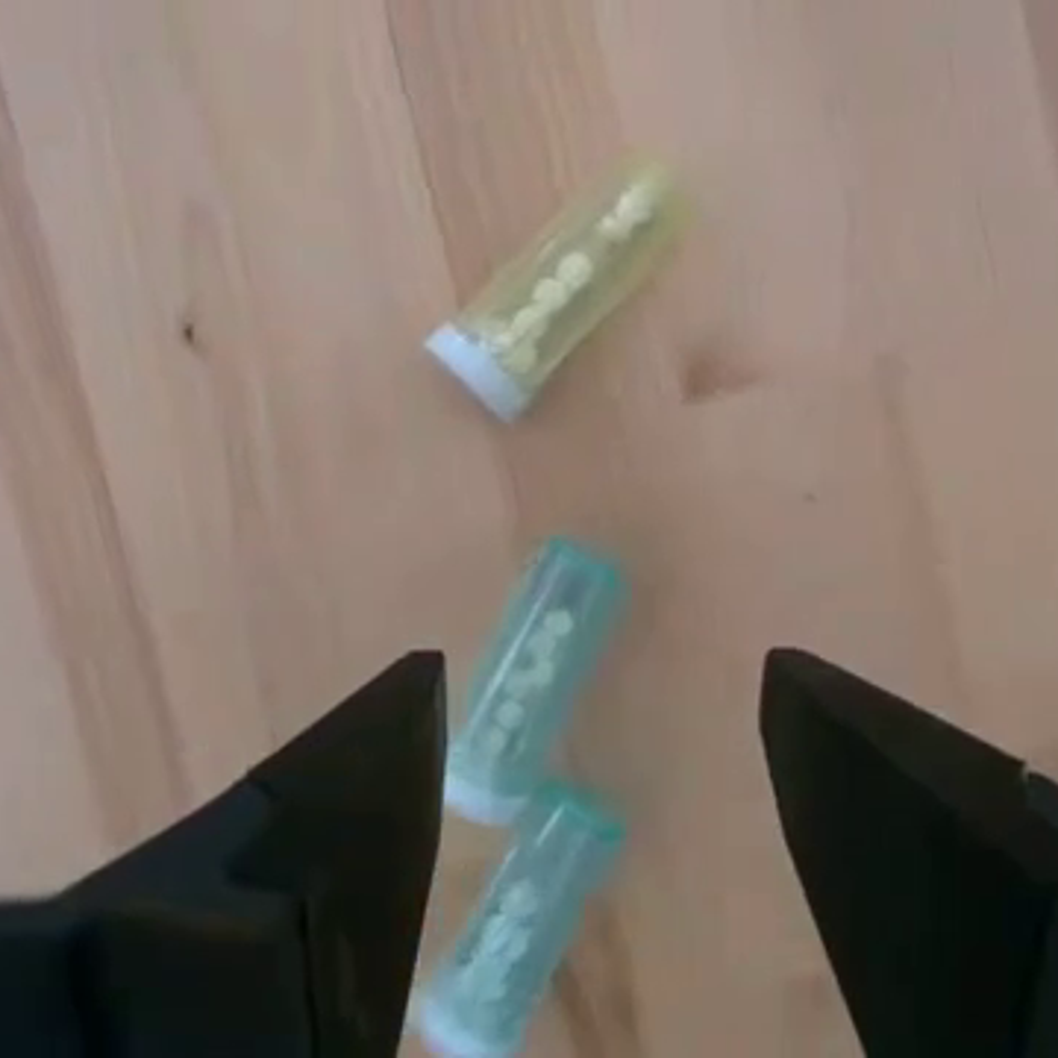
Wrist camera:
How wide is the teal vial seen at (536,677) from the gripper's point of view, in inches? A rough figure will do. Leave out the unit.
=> 1
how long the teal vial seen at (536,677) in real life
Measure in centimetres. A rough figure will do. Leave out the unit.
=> 7
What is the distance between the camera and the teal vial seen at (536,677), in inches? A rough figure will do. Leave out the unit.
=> 9
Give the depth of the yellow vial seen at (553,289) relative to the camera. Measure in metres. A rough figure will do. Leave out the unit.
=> 0.22
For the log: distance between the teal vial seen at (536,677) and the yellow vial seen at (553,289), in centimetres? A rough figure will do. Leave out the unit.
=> 9
